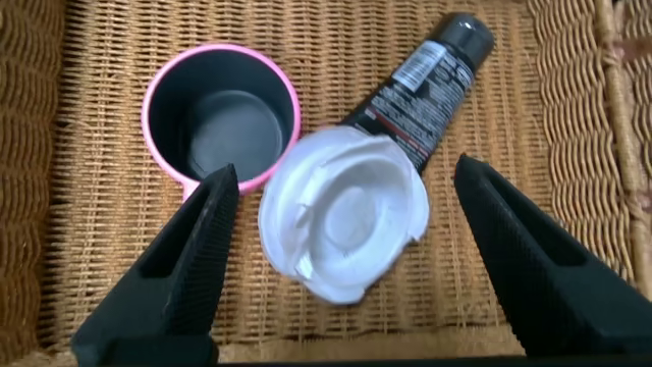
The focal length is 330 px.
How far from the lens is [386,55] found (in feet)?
0.908

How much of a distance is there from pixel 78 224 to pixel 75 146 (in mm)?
55

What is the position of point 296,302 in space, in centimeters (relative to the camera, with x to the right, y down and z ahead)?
(-1.6, 8.6, 23.6)

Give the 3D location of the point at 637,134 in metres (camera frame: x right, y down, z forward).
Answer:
(0.218, -0.033, 0.224)

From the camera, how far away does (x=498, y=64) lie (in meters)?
0.290

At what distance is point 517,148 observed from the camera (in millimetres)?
281

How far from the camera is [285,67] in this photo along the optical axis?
261mm

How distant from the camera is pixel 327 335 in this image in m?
0.236

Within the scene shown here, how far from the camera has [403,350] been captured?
0.705 feet

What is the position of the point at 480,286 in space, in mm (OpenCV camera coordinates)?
(127, 83, 258)

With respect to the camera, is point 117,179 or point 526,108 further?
point 526,108

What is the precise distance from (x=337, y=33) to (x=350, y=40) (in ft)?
0.041

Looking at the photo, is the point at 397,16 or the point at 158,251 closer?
the point at 158,251

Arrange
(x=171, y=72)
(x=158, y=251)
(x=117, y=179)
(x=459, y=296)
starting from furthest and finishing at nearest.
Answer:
1. (x=459, y=296)
2. (x=117, y=179)
3. (x=171, y=72)
4. (x=158, y=251)

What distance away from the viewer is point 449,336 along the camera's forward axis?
0.231 meters

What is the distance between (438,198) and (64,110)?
0.935ft

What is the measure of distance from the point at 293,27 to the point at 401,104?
0.110 m

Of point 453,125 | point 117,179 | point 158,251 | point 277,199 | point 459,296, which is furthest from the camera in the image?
point 453,125

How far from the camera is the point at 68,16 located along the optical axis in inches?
9.40

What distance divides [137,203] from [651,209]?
1.139 feet

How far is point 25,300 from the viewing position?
7.85 inches

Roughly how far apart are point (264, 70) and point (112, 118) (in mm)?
118
